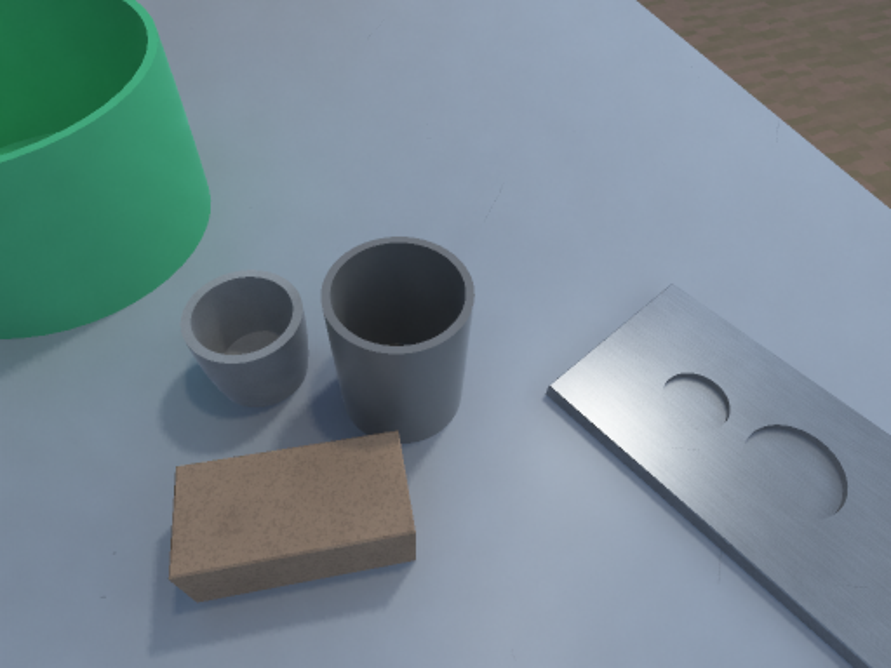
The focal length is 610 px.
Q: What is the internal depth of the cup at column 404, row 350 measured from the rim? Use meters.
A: around 0.07 m
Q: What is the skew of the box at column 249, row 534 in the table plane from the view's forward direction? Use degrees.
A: around 76°
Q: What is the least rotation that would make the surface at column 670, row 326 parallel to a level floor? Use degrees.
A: around 0°
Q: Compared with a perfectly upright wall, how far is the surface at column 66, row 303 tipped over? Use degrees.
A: around 2°
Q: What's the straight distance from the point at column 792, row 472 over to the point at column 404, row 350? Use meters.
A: around 0.18 m
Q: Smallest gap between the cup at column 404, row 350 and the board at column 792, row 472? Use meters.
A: around 0.04 m
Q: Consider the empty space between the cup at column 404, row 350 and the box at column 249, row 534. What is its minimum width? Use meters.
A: around 0.01 m
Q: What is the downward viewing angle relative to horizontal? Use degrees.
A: around 54°
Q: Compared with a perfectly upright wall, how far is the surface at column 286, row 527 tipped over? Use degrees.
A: around 90°
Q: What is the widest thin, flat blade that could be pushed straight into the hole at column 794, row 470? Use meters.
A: around 0.04 m
